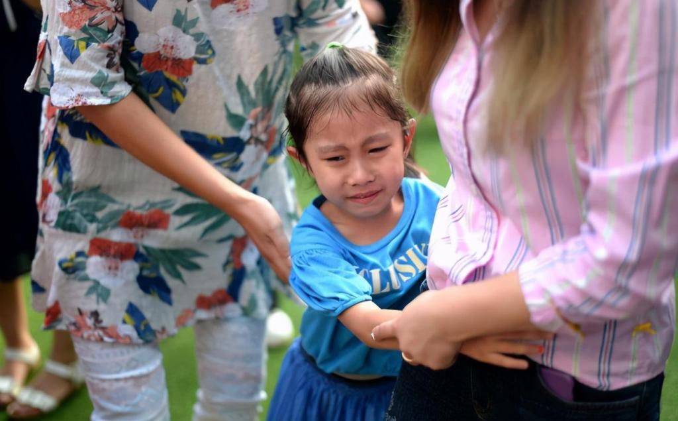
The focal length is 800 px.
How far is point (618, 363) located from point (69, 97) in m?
1.06

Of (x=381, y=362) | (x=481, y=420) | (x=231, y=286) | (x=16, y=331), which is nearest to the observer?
(x=481, y=420)

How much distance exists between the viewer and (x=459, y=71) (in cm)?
107

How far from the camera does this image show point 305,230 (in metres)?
1.48

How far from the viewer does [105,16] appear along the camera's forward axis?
4.92 ft

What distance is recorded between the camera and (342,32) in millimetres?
1801

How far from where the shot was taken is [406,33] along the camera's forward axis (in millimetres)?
1396

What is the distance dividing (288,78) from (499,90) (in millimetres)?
907

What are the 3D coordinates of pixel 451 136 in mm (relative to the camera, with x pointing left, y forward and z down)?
(-151, 1068, -99)

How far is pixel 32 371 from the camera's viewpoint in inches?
107

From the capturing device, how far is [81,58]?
58.6 inches

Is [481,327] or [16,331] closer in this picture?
[481,327]

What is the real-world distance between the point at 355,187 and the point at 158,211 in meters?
0.56

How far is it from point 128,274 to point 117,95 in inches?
18.3

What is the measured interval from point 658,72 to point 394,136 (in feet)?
2.08

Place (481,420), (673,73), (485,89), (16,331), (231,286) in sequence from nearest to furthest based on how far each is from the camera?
(673,73)
(485,89)
(481,420)
(231,286)
(16,331)

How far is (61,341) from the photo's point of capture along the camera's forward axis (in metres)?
2.56

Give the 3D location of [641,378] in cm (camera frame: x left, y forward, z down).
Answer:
(-40, 106, 22)

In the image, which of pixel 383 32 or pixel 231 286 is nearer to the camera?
pixel 231 286

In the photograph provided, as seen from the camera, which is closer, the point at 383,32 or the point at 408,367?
the point at 408,367

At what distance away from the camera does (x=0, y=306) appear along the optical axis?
2.56m

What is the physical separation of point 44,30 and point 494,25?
97cm

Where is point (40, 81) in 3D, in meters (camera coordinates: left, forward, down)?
(0.59, 1.57, -0.25)
